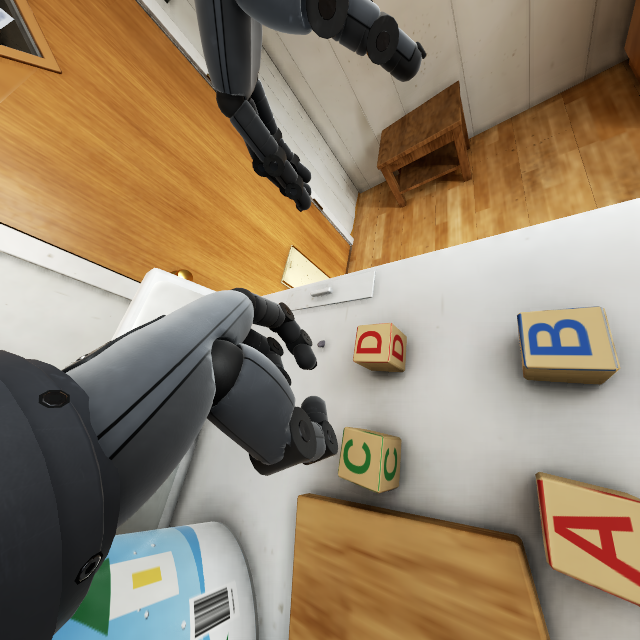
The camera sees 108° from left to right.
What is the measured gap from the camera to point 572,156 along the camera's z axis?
102.7 centimetres

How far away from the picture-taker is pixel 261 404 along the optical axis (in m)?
0.084

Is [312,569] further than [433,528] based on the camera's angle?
Yes

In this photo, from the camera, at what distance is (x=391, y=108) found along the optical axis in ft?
4.462

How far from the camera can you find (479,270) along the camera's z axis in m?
0.228

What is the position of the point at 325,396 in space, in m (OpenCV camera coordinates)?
(0.007, 0.094, 0.284)

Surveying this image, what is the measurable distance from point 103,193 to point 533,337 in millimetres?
1006

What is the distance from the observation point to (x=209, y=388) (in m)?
0.071

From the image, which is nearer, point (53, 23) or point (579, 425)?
point (579, 425)

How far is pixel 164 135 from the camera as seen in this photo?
0.813 metres

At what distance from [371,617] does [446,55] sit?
188.2cm

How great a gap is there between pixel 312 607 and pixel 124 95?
4.118 ft

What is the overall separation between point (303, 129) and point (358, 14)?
1.645 metres

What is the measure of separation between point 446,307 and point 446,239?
4.076 feet

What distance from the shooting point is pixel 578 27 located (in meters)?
0.988

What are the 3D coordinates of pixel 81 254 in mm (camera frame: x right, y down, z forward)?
(-648, -178, 626)

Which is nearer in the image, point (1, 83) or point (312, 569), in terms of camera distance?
point (312, 569)

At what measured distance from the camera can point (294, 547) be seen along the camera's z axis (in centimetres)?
21.6

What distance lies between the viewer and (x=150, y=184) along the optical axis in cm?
76.6

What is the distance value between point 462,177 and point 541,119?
39.7 cm

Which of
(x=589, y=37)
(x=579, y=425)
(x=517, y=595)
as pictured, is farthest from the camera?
(x=589, y=37)

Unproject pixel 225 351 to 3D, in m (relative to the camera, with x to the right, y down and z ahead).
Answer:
(-0.034, 0.011, 0.082)

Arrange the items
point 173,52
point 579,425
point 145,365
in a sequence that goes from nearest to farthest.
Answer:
1. point 145,365
2. point 579,425
3. point 173,52
